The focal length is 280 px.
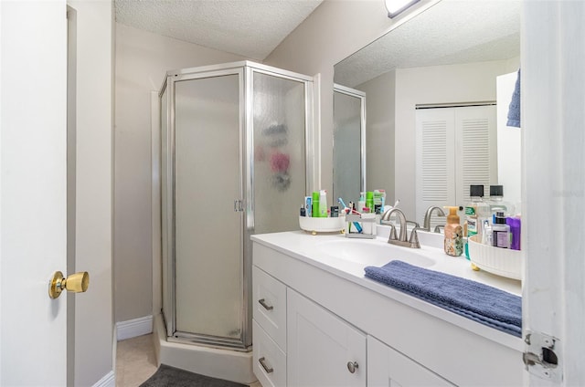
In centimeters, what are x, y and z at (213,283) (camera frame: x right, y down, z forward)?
(-51, 58, 182)

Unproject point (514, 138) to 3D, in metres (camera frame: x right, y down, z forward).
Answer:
(0.71, -0.18, 0.90)

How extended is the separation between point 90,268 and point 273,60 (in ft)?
6.65

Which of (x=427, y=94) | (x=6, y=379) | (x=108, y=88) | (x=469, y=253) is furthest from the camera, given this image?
(x=108, y=88)

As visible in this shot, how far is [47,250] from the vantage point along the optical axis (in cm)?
51

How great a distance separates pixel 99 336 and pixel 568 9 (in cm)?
188

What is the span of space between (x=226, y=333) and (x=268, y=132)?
128cm

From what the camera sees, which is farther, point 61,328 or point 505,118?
point 505,118

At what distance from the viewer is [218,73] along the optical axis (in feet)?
5.74

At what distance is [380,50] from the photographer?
4.53 ft

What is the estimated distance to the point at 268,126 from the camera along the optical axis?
1.78 m

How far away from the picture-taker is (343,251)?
124cm

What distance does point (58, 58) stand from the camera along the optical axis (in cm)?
59

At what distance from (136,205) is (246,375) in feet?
4.59

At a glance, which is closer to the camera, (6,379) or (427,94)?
(6,379)

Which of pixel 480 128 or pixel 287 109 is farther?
pixel 287 109

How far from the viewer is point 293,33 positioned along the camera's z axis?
2107 mm

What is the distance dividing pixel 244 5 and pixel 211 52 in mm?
702

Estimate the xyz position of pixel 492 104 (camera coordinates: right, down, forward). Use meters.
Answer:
(0.68, -0.30, 0.96)

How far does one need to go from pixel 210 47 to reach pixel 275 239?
1932mm

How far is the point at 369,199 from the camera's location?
1.44 metres

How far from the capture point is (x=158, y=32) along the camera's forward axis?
2150mm

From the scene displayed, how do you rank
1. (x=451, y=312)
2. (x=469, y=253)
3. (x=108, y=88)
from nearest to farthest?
(x=451, y=312)
(x=469, y=253)
(x=108, y=88)
